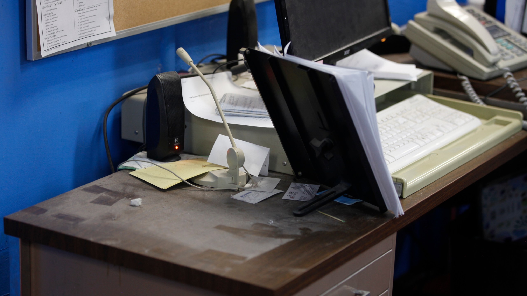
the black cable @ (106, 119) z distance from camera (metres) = 1.6
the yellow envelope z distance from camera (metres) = 1.5
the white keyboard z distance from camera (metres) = 1.6
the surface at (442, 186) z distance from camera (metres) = 1.4
